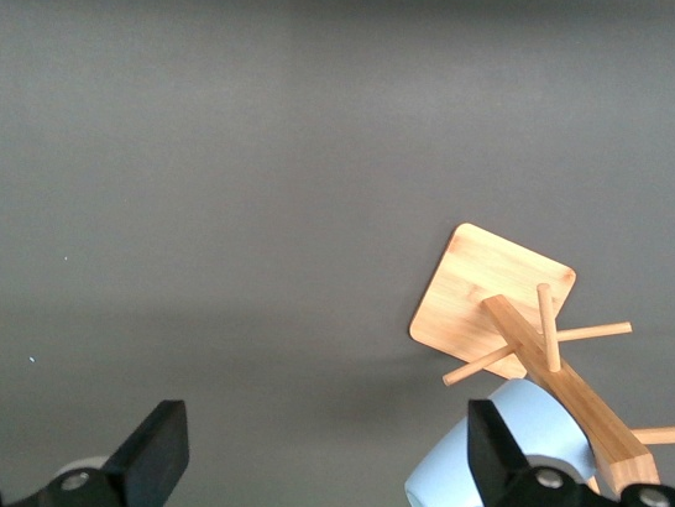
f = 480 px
If I drew a straight line from the point at [495, 144] to the point at [152, 181], how long would it be, in centimetres? Reply in plain English.
Answer:
distance from the point at [495, 144] to the point at [152, 181] is roughly 42.6cm
If I drew a straight line from the point at [354, 395] to the point at [354, 236], how long would it be, in centimetres? Reply in plain English.
Answer:
distance from the point at [354, 395] to the point at [354, 236] is roughly 21.1cm
If I drew a straight line from the point at [233, 409] to the point at [100, 349], how long would it be, in centimetres? Reply in plain English.
Answer:
distance from the point at [233, 409] to the point at [100, 349] is roughly 19.5cm
How far off is the point at [495, 144] from whoever took this picture, in centimetres? Reply in plain English.
Answer:
From the lens, the point at [495, 144] is about 57.1cm away.
Distance of the point at [233, 409] from the lens, in centimetres? Reply in plain English.
Answer:
From the lens, the point at [233, 409] is about 64.9cm away.
distance camera the point at [100, 349]
Use centimetres. Reply in plain English.
Answer:
In this image, the depth of the point at [100, 349] is roughly 64.6cm.
So how far away from us is the point at [354, 236] in this picture, in centimetres? Reply in plain English.
Answer:
The image puts the point at [354, 236] at a depth of 60.0cm.
